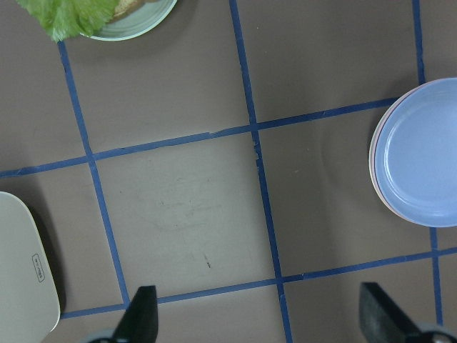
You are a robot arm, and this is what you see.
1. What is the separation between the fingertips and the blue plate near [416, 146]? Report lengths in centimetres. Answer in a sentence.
The distance from the fingertips to the blue plate near [416, 146] is 40.9 cm.
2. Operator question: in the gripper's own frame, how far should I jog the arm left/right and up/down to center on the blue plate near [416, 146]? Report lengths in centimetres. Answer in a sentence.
Aligning the claw with the blue plate near [416, 146] in the tool frame takes 24.9 cm to the right and 5.9 cm up.
